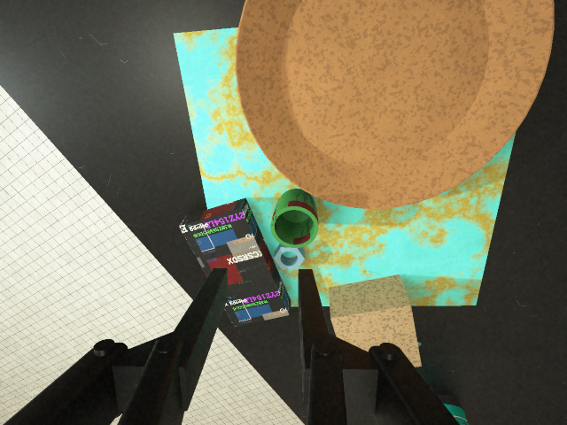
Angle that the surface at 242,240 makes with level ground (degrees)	0 deg
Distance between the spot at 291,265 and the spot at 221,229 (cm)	9.5 centimetres
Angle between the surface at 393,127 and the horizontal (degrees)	0 deg
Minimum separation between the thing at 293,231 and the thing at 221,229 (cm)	2.8 centimetres
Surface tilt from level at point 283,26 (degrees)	28 deg
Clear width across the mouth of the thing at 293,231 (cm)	4.0 centimetres
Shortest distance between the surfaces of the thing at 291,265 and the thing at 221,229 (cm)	0.7 centimetres
